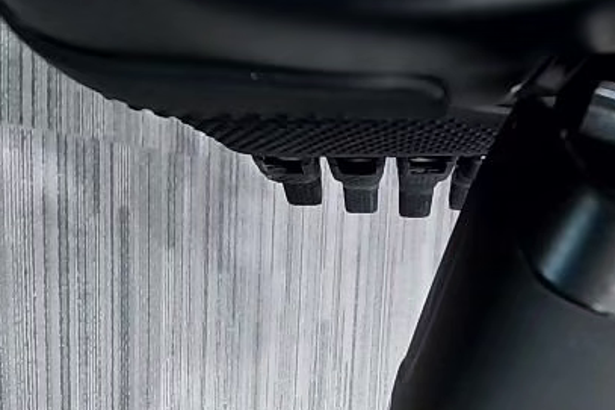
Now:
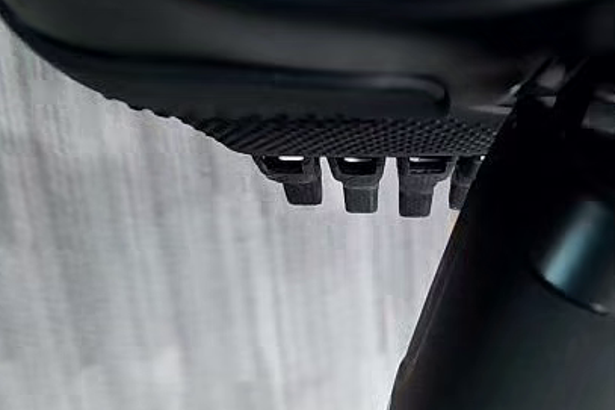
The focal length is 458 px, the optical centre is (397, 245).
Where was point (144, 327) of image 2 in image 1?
[259, 245]
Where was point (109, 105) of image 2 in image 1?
hidden
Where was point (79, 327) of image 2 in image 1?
[217, 229]
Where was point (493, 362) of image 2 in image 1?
on the gripper
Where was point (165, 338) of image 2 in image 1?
[272, 259]
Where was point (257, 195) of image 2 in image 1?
hidden
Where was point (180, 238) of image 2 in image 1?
hidden
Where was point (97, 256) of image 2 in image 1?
[240, 174]
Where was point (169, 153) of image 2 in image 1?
hidden
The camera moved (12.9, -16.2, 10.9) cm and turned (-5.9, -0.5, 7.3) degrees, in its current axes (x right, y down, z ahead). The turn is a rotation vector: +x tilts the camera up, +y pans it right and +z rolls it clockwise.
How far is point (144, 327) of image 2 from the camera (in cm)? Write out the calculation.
Same point in image 1: (259, 245)
Lens distortion: small
With the camera's turn undone = (259, 245) rotated by (5.9, 0.5, -7.3) degrees = (261, 215)
Shift in x = 261 − 144 = 117 px
Pixels from centre = 261 − 397 = -136 px
Depth = (focal length × move right − pixels from centre × move ahead) / shift = (458 × 12.9 − (-136) × 10.9) / 117 = (5908.2 − (-1482.4)) / 117 = 7390.6 / 117 = 63.2 cm
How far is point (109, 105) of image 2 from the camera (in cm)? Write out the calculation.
Same point in image 1: hidden, so can't triangulate
Depth ≈ 57.2 cm
